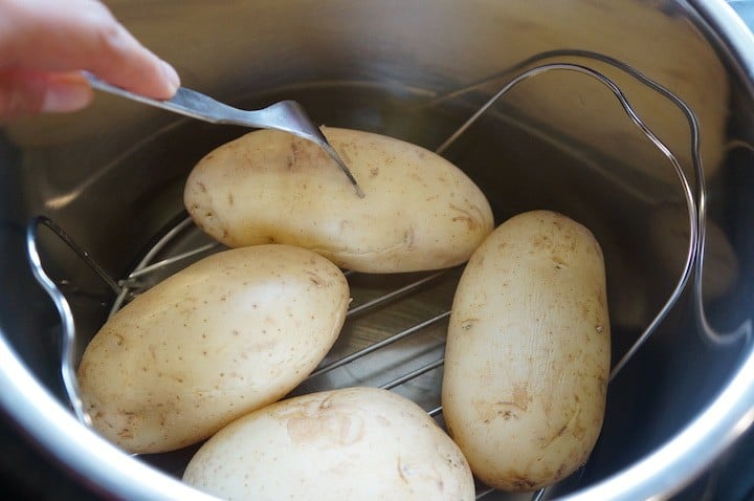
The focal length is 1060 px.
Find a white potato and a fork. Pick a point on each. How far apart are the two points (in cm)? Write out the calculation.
White potato: at (332, 208), depth ≈ 37.3 cm
Fork: at (238, 116), depth ≈ 34.1 cm
Gap in the image plane ≈ 4.1 cm
Depth gap = 37.3 − 34.1 = 3.2 cm
Total distance = √(gap in the image plane² + depth gap²) = √(4.1² + 3.2²) = 5.2 cm
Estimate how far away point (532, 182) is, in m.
0.429
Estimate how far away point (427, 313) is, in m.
0.417
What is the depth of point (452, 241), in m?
0.384
